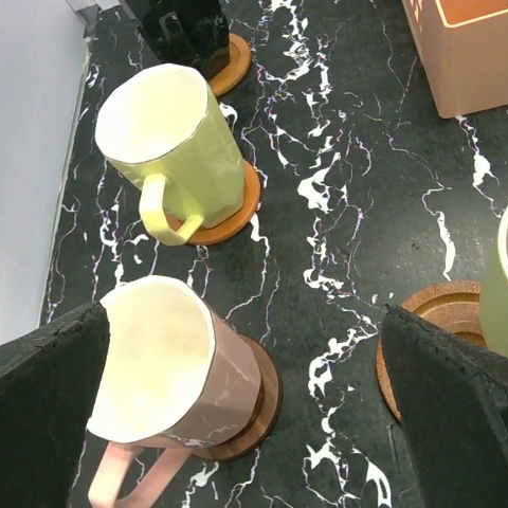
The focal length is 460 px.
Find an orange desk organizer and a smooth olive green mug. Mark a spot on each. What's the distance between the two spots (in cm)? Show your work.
Orange desk organizer: pixel (501, 58), depth ≈ 31.5 cm
Smooth olive green mug: pixel (164, 138), depth ≈ 29.3 cm
Difference across the image ≈ 23.8 cm
Depth difference = 31.5 - 29.3 = 2.2 cm
Distance = sqrt(difference across the image^2 + depth difference^2) = sqrt(23.8^2 + 2.2^2) = 23.9 cm
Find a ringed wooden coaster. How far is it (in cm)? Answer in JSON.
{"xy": [445, 302], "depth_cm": 29.8}
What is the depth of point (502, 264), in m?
0.17
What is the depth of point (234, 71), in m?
0.46
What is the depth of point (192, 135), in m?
0.28
